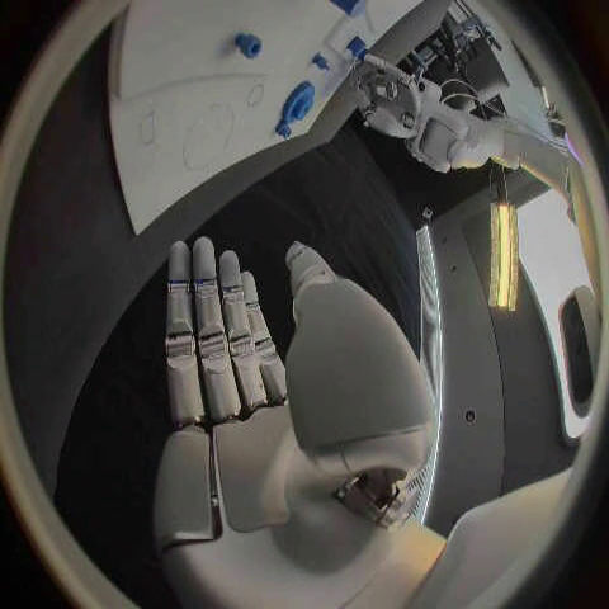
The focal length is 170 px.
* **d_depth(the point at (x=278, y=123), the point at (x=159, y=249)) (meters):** 0.029
